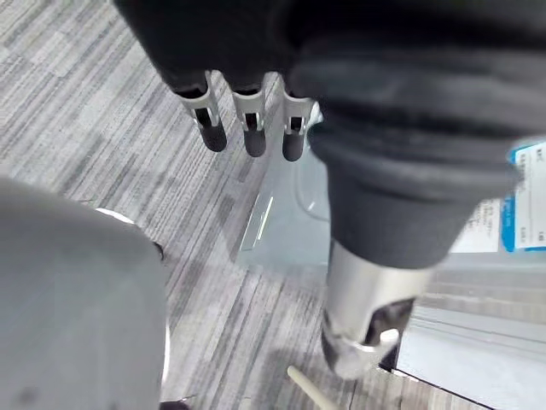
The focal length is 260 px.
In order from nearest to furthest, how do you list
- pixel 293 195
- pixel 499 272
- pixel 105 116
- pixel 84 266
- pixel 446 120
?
1. pixel 446 120
2. pixel 84 266
3. pixel 499 272
4. pixel 293 195
5. pixel 105 116

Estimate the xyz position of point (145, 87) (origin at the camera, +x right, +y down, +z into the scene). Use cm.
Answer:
(-30.6, -28.9, 59.2)

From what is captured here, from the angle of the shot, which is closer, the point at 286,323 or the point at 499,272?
the point at 499,272

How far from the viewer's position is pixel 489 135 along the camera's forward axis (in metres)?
0.05

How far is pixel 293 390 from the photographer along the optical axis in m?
0.61

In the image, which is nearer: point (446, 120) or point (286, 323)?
point (446, 120)

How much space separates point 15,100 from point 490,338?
3.431 feet

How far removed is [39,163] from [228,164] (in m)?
0.36

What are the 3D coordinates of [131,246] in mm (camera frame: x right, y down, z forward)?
(-77, 17, 135)

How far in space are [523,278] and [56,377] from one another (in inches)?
9.95

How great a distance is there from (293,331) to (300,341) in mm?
32

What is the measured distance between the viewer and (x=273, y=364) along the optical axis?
23.74 inches

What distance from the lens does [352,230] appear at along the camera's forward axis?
72 mm

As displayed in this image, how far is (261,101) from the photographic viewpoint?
0.14 meters

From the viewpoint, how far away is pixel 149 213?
21.58 inches

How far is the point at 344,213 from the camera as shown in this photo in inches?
2.82

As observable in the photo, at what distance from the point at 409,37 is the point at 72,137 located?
0.65 metres

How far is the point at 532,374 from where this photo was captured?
0.45 m

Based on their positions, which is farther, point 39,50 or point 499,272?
point 39,50

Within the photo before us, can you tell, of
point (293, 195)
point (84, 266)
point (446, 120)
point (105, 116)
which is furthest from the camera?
point (105, 116)

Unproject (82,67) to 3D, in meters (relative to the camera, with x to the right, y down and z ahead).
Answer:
(-0.417, -0.311, 0.547)

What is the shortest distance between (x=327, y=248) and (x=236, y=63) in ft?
0.79

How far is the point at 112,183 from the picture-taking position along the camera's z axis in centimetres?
53.0
